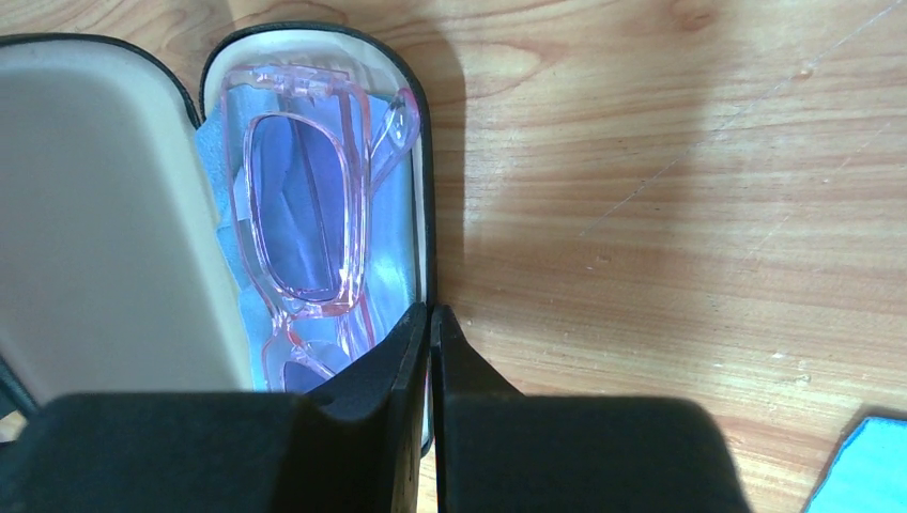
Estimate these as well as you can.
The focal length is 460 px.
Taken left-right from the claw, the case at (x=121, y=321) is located 12.5 centimetres left.
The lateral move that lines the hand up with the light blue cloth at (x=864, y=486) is 12.1 centimetres right.
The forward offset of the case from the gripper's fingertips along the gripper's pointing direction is 1.5 centimetres.
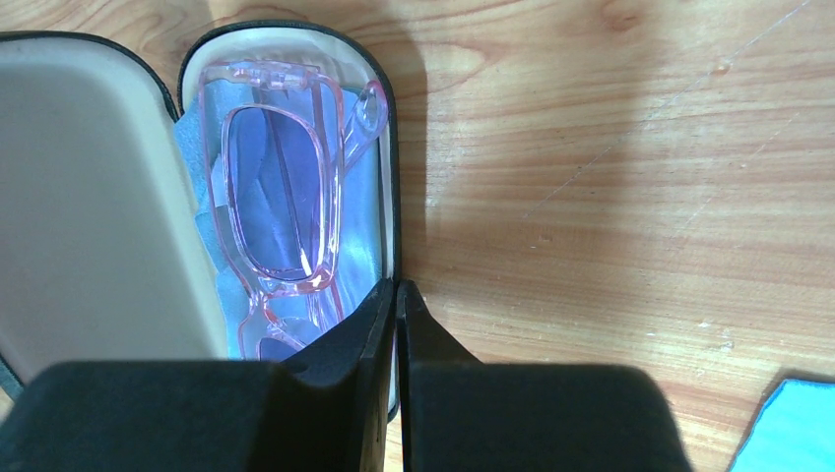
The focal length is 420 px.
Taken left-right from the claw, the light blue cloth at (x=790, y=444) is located 12.0 centimetres right.
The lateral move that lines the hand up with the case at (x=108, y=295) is 12.6 centimetres left.
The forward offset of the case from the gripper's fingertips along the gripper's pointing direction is 1.5 centimetres.
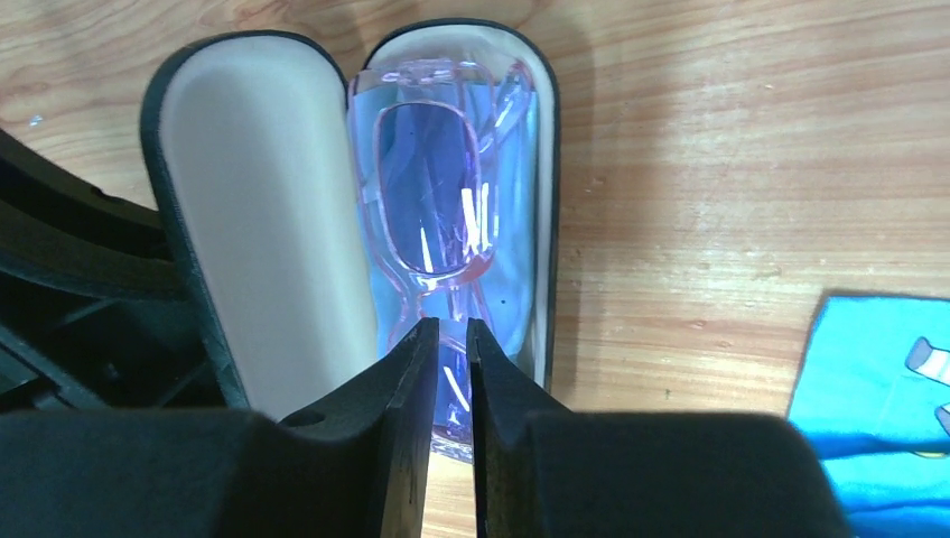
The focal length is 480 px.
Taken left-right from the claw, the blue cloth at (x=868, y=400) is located 13.4 centimetres right.
